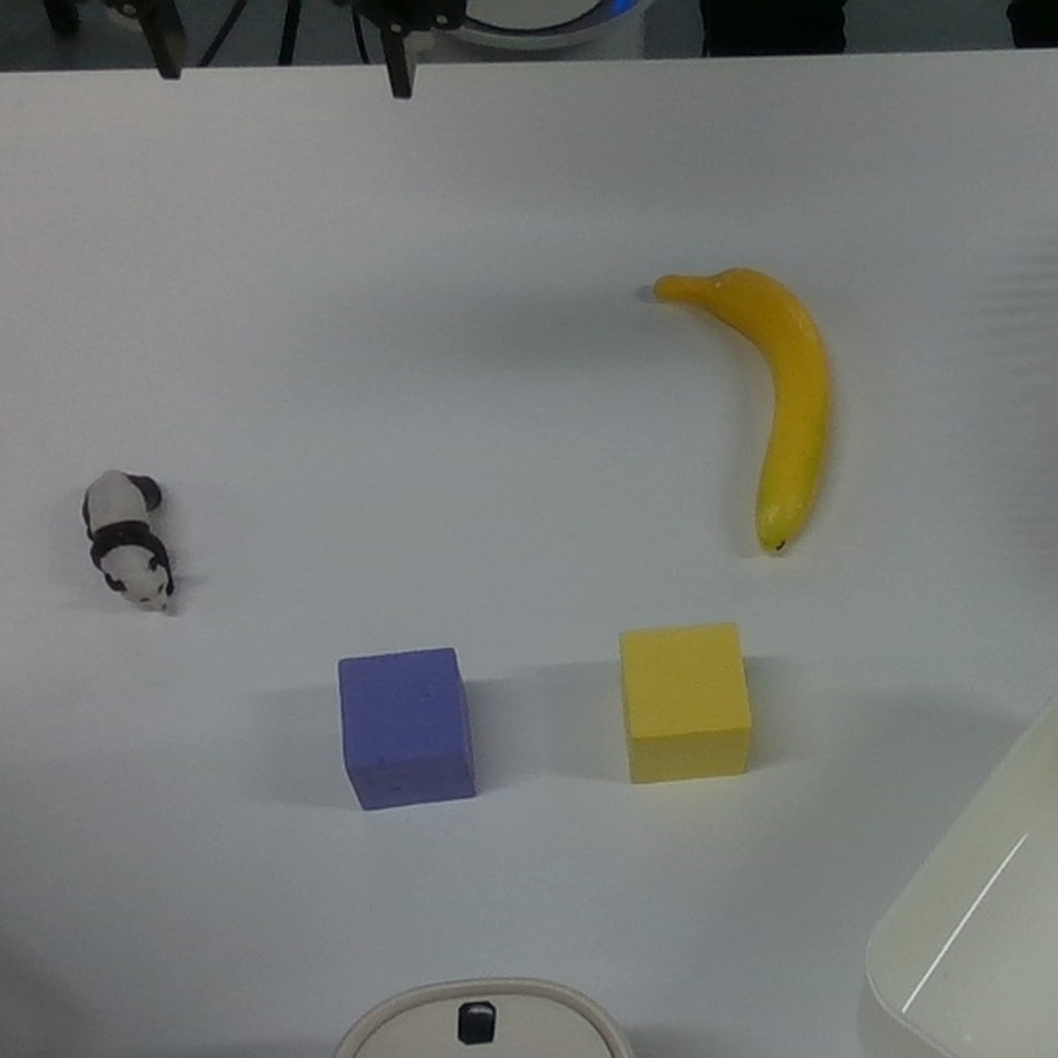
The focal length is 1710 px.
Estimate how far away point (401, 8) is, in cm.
63.4
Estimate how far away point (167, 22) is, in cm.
66.0
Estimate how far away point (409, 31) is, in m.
0.640
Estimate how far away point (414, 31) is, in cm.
64.8
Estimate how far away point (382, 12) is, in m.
0.631
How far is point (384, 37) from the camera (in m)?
0.646
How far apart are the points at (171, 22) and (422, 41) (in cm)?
9.9
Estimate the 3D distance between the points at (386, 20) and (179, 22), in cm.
9.7
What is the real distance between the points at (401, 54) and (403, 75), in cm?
0.8
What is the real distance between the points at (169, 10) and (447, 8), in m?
0.119
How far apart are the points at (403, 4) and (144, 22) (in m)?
0.102
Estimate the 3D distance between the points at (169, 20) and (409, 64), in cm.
9.4
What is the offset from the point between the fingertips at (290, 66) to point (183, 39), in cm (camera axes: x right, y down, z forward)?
-4.2, -1.0, -0.2
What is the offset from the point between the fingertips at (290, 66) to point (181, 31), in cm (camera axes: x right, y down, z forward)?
-4.2, -1.2, -0.6
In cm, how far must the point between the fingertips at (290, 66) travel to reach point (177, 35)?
4.5
